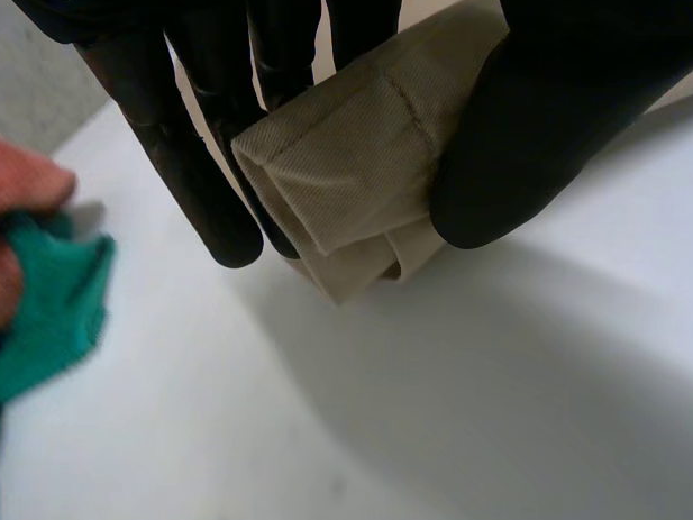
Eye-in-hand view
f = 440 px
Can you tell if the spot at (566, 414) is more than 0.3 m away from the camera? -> nope
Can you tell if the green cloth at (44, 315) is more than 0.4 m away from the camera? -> nope
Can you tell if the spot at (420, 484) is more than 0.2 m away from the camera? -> nope
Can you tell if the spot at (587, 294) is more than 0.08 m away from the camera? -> yep
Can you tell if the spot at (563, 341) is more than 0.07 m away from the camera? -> yep
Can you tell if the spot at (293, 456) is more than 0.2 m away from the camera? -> nope
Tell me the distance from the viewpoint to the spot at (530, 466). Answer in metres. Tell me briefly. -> The z-distance from the camera to the spot at (530, 466) is 0.106 m.
